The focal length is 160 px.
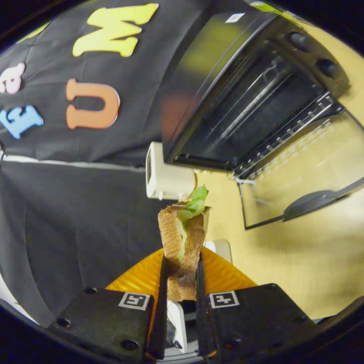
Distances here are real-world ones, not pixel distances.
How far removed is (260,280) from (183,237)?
0.283 m

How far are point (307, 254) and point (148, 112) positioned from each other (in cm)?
78.6

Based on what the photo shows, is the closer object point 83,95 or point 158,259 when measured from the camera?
point 158,259

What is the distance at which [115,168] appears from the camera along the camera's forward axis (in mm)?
973

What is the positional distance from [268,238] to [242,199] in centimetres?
12.6

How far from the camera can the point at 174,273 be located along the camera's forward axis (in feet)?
0.338

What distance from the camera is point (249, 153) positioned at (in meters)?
0.275

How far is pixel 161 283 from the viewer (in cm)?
7.8

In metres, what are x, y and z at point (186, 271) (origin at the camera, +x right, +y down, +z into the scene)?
(0.003, 0.074, 0.101)

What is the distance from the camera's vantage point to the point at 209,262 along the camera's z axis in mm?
102

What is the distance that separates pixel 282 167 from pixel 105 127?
767 mm

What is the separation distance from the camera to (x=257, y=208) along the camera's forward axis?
0.314m

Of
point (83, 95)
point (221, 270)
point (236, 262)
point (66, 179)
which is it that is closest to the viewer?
point (221, 270)

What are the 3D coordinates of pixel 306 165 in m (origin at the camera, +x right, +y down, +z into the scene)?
(0.210, -0.033, 0.215)

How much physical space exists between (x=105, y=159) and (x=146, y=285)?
950 mm

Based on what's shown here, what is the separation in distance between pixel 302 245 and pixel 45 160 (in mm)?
1279

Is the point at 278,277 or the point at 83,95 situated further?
the point at 83,95

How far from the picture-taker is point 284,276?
20.2 cm

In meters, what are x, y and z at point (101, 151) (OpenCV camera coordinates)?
(-0.462, -0.198, 0.832)

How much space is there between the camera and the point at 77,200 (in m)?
0.803

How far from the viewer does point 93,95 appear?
1.740 feet

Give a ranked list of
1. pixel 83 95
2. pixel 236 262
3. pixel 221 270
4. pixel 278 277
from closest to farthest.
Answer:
pixel 221 270 → pixel 278 277 → pixel 236 262 → pixel 83 95

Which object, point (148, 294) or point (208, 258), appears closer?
point (148, 294)
